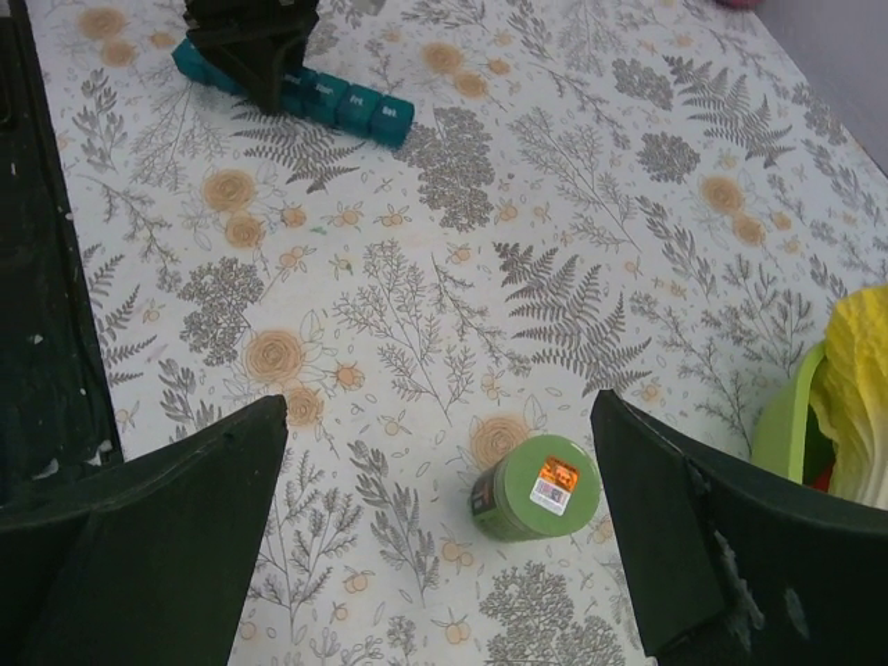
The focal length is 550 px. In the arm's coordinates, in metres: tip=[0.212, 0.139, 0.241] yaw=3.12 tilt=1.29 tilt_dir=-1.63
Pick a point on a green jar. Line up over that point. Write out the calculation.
Green jar: at (541, 493)
Going straight down, the gripper lands at: (395, 508)
Error right in the image ≈ 0.066 m
Error up in the image ≈ -0.004 m
Image right, in the arm's axes = (cos(yaw), sin(yaw)) = (cos(3.12), sin(3.12)) = (-1.000, 0.022)
Image up, in the arm's axes = (-sin(yaw), cos(yaw)) = (-0.022, -1.000)
Move = error right × image right + error up × image up = 0.066 × (-1.000, 0.022) + (-0.004) × (-0.022, -1.000) = (-0.066, 0.005) m
Target = tip + move = (0.212, 0.139) + (-0.066, 0.005) = (0.146, 0.144) m
Distance to move = √((-0.066)² + 0.005²) = 0.066 m
Lined up before moving (within 0.02 m)? 0.066 ≥ 0.02, so no
